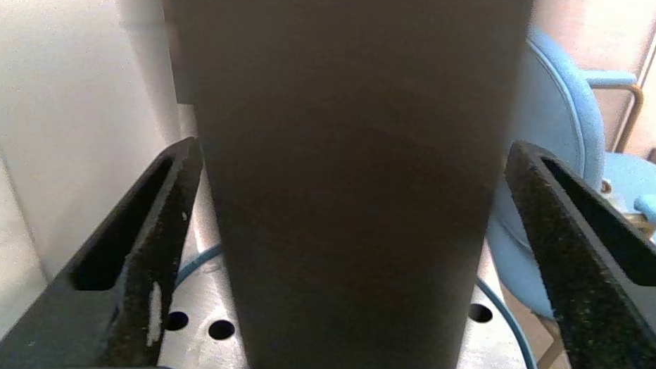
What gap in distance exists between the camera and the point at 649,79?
42.92 inches

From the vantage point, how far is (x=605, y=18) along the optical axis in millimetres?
1025

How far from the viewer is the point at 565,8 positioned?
1.017 m

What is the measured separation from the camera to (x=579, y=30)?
1040mm

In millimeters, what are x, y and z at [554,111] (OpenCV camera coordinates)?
(282, -91, 577)

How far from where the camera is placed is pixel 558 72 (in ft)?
1.835

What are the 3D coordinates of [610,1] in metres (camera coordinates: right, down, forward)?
(0.617, -0.402, 1.006)

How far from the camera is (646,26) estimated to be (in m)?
1.032

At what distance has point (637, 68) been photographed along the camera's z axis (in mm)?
1079

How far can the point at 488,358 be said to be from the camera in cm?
21.1

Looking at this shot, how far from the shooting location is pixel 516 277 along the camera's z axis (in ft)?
2.561
